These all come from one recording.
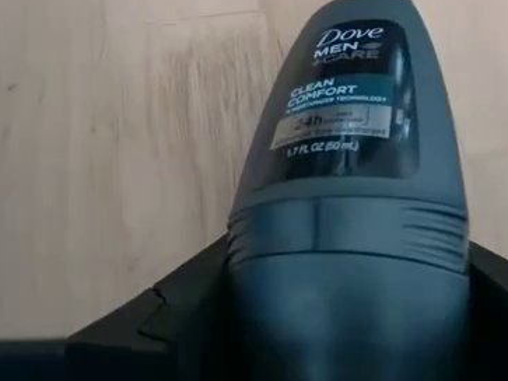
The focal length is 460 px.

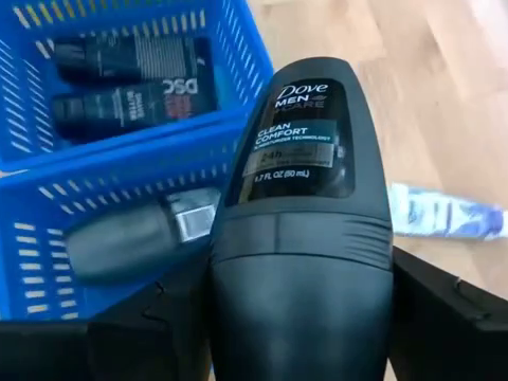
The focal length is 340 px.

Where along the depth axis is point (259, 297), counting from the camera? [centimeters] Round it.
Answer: 7
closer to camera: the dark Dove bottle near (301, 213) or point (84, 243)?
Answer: dark Dove bottle near (301, 213)
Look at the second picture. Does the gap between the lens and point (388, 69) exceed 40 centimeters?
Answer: Nope
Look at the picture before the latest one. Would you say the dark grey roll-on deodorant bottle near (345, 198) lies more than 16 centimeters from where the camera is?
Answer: Nope
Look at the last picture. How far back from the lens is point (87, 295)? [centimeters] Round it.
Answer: 20
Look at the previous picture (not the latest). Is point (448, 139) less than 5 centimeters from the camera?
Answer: Nope
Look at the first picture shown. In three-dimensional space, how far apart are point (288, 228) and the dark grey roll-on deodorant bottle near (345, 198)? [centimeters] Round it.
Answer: 1
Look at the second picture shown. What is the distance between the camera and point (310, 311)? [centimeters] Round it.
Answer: 7
